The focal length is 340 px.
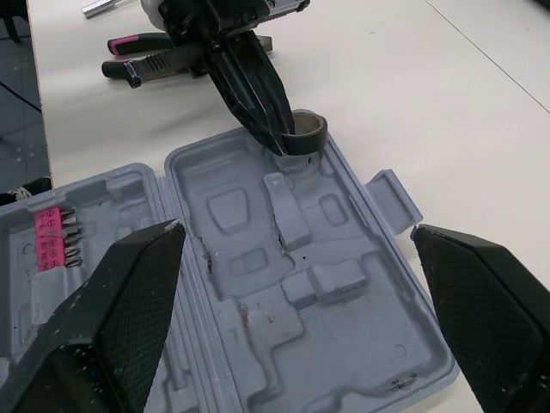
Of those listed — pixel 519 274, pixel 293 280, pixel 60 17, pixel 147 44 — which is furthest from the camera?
pixel 60 17

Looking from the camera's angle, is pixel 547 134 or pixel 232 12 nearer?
pixel 232 12

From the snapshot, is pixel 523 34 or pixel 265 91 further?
pixel 523 34

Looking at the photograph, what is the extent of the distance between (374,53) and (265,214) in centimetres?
19.8

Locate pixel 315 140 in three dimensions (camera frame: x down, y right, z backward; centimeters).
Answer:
(-4.3, 2.6, -20.9)

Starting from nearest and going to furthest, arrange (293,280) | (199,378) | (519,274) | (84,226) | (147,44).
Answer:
1. (519,274)
2. (199,378)
3. (293,280)
4. (84,226)
5. (147,44)

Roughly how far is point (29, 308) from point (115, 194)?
8.7cm

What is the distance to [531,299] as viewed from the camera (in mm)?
61

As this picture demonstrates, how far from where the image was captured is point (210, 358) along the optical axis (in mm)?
178

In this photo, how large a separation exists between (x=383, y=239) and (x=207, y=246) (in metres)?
0.113

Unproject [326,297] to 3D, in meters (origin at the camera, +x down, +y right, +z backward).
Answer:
(0.051, 0.030, -0.197)

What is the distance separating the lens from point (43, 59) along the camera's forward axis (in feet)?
1.086

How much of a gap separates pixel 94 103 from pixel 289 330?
10.21 inches

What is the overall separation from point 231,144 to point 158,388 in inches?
6.38

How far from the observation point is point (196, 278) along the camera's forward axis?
0.198 metres

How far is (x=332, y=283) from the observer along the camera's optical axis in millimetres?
195

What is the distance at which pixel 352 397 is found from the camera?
6.60 inches

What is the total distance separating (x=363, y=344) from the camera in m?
0.193

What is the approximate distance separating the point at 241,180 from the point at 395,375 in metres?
0.158

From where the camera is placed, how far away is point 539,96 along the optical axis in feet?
0.926

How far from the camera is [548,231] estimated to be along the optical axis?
0.226 metres

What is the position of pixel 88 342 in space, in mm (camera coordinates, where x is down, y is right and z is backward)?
(21, -30, -54)

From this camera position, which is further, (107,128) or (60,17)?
(60,17)
